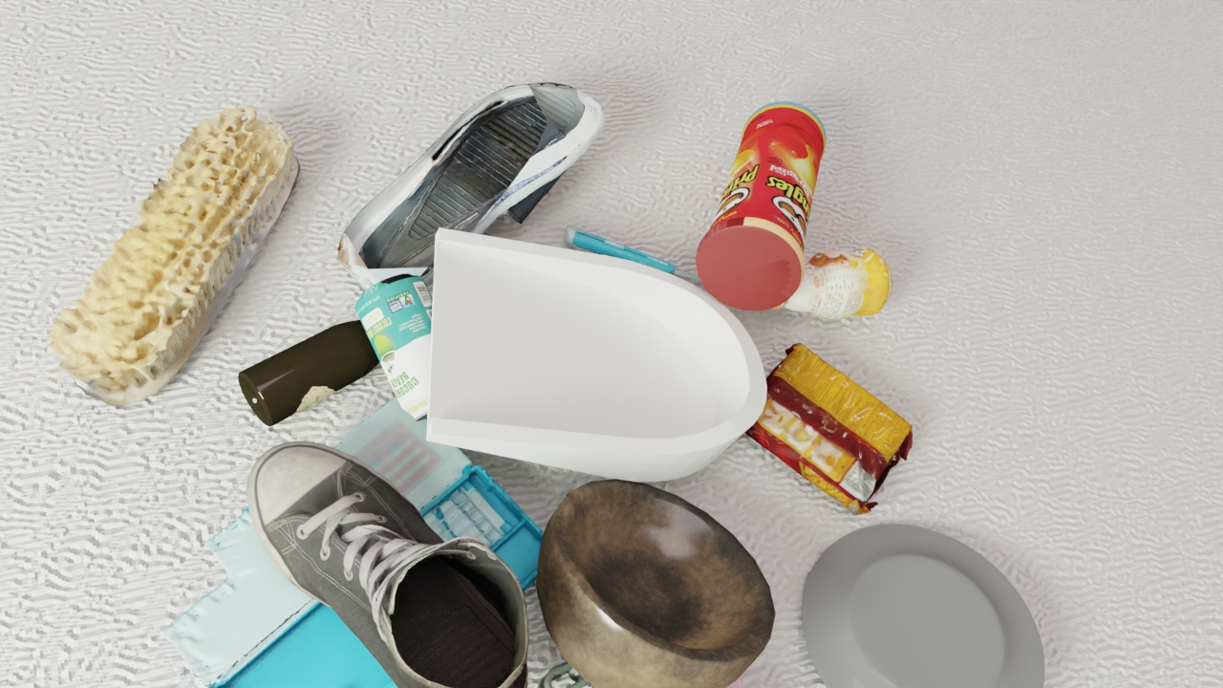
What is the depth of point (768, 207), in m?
0.73
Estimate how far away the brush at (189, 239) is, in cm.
68.4
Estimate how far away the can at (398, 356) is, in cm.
64.9
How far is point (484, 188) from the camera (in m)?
0.73
